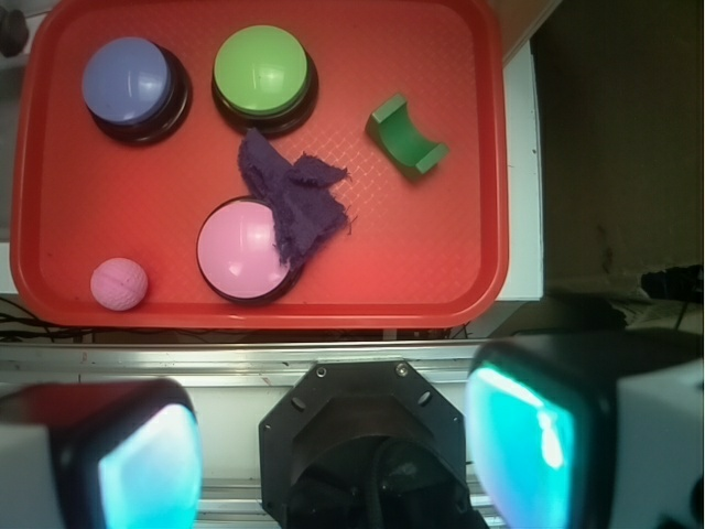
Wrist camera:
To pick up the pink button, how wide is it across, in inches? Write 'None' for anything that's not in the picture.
2.3

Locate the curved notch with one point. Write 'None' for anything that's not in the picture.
x=408, y=137

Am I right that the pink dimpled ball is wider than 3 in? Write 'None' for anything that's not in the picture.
Nope

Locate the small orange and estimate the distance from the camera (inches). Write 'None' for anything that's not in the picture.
None

